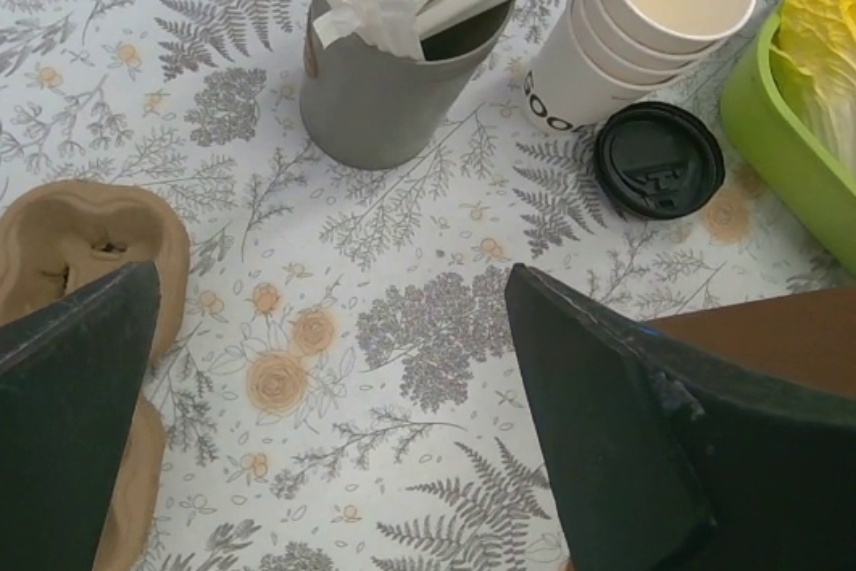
At what distance from the camera does the loose black lid at [658, 158] appear (cm)? Round it. Just the number.
48
Before I do anything, I need to know how wide the loose black lid at [658, 158] is. Measure in cm. Round it. Just the number.
10
Could you estimate how far the brown cup carrier at [79, 270] is from the camera (cm)? Round it. Just the number.
39
Q: distance between the loose black lid at [658, 158] and the brown cup carrier at [79, 270] (cm)? Round it. Just the number.
42
